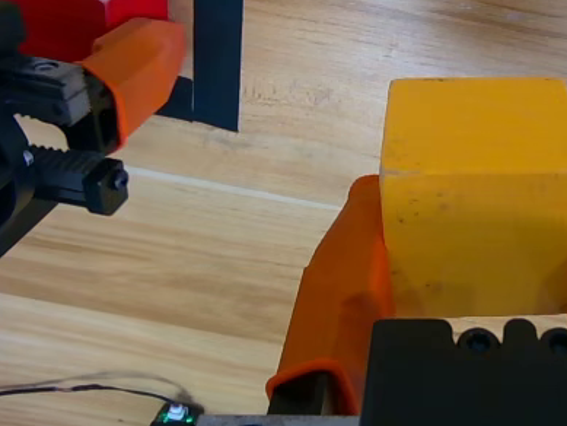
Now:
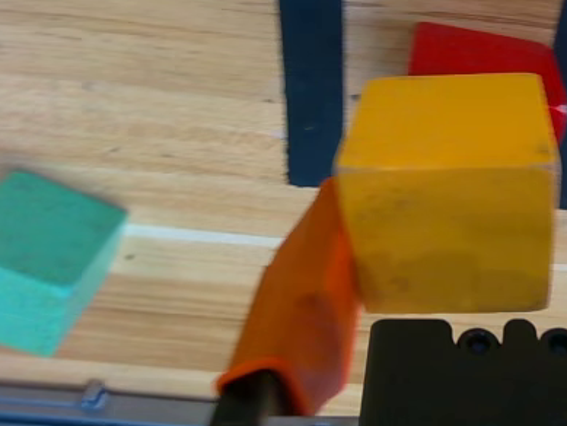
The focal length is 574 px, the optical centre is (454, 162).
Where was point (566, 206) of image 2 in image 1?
[234, 127]
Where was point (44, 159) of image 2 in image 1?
out of view
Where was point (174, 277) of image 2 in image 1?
out of view
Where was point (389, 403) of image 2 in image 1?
on the gripper
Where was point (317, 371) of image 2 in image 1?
on the gripper
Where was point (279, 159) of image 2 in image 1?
out of view
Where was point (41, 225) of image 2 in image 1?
out of view
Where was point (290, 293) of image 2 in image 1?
on the gripper
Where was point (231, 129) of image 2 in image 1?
out of view
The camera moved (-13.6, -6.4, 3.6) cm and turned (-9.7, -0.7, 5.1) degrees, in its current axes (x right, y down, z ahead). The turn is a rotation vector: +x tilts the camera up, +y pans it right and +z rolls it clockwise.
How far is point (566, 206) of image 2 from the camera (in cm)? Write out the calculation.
In image 1: (234, 127)
Lens distortion: small
With the camera's turn undone = (234, 127) rotated by (9.7, 0.7, -5.1) degrees = (231, 48)
Shift in x = 231 - 566 = -335 px
Pixels from centre = 231 - 454 = -223 px
Depth = (focal length * move right - pixels from centre * move ahead) / shift = (574 * (-13.6) - (-223) * 3.6) / (-335) = (-7806.4 - (-802.8)) / (-335) = -7003.6 / (-335) = 20.9 cm
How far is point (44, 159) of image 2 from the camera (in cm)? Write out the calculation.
In image 1: out of view, so can't triangulate
Depth: about 20.0 cm
